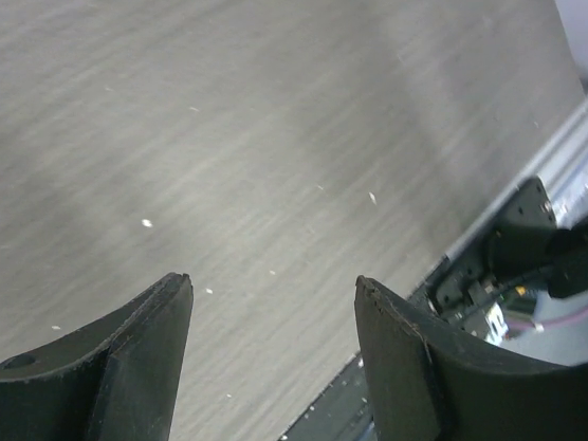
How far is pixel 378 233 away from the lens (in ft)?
1.176

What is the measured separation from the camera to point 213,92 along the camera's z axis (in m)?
0.283

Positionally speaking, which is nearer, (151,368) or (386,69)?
(151,368)

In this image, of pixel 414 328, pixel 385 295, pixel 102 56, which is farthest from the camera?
pixel 102 56

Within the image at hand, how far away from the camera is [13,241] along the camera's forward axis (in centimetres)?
22.4

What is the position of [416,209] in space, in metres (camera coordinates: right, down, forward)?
(0.111, -0.009, 0.381)

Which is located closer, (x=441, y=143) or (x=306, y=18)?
(x=306, y=18)

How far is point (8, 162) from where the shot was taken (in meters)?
0.223

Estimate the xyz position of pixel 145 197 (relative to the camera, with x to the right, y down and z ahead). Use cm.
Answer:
(-9.4, -1.5, 26.0)

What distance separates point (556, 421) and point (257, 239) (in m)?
0.260

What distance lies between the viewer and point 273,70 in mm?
306

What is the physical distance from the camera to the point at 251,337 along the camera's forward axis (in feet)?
0.981

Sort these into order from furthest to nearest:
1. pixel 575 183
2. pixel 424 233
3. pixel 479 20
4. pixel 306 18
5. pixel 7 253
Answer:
pixel 575 183, pixel 479 20, pixel 424 233, pixel 306 18, pixel 7 253

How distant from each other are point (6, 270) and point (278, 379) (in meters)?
0.196

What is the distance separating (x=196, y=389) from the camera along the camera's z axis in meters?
0.279

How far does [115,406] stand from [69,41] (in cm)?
23.4

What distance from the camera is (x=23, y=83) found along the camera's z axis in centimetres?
22.7

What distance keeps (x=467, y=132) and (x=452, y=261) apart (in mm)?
128

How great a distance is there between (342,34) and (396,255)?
190 mm

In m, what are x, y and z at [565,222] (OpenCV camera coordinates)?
(0.326, 0.003, 0.504)

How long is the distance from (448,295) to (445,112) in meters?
0.173

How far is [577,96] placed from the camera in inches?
20.43

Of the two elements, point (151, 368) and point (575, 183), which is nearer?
point (151, 368)
